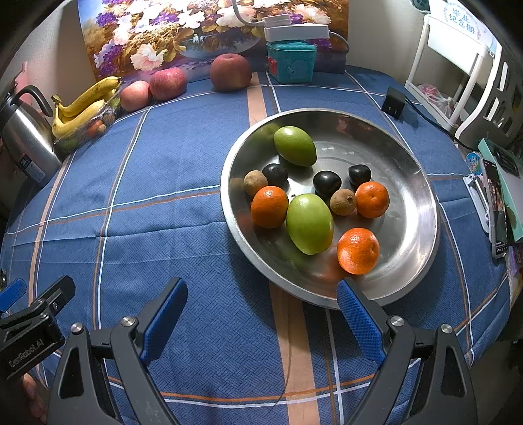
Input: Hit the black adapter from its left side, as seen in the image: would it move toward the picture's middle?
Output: no
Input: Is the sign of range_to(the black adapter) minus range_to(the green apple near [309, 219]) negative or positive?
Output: positive
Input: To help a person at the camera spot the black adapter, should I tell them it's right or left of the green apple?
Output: right
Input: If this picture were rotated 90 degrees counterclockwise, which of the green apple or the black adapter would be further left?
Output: the black adapter
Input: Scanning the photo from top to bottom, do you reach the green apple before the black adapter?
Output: no
